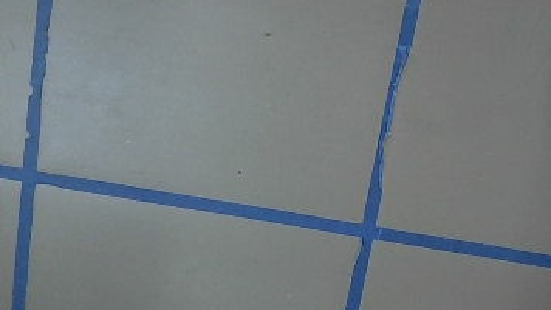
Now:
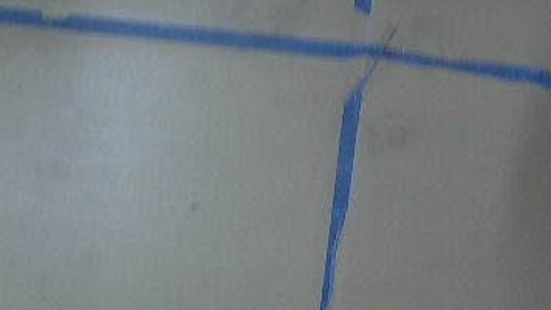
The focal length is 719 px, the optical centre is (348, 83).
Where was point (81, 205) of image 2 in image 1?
[163, 27]
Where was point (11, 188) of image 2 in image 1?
[99, 7]
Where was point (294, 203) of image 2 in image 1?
[362, 38]
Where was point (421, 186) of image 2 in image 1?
[481, 29]
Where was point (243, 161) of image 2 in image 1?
out of view
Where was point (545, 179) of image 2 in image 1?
out of view
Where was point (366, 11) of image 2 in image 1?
out of view
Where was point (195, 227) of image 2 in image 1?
[268, 55]
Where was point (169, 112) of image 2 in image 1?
out of view
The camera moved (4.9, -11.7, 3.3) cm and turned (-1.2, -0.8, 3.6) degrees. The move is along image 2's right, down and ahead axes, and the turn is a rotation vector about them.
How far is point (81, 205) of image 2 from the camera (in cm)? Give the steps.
Same point in image 1: (163, 27)
Lens distortion: small
Corrected for the turn = (163, 27) rotated by (1.2, 0.8, -3.6) degrees = (170, 23)
Parallax in y = 23 - 205 = -182 px
Pixels from centre = 23 - 83 = -60 px
Depth = (focal length * move down - pixels from centre * move ahead) / parallax = (719 * (-11.7) - (-60) * 3.3) / (-182) = (-8412.3 - (-198)) / (-182) = -8214.3 / (-182) = 45.1 cm
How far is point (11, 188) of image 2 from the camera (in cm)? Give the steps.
Same point in image 1: (99, 7)
Lens distortion: small
Corrected for the turn = (99, 7) rotated by (1.2, 0.8, -3.6) degrees = (105, 8)
Parallax in y = 8 - 188 = -180 px
Pixels from centre = 8 - 83 = -75 px
Depth = (focal length * move down - pixels from centre * move ahead) / parallax = (719 * (-11.7) - (-75) * 3.3) / (-180) = (-8412.3 - (-247.5)) / (-180) = -8164.8 / (-180) = 45.4 cm
